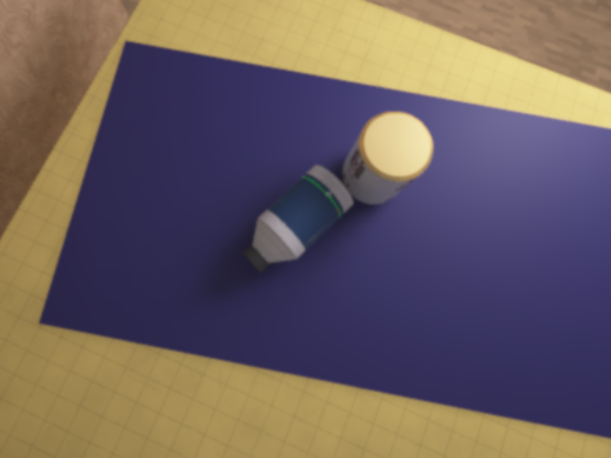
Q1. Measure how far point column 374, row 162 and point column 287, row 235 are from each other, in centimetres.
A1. roughly 11.6 centimeters

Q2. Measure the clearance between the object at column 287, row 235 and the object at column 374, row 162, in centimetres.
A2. roughly 1.6 centimeters

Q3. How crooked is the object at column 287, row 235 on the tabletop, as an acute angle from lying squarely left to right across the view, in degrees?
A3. roughly 44°

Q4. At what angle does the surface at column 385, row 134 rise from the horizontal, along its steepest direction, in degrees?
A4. roughly 0°

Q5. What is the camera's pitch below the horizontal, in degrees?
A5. roughly 79°

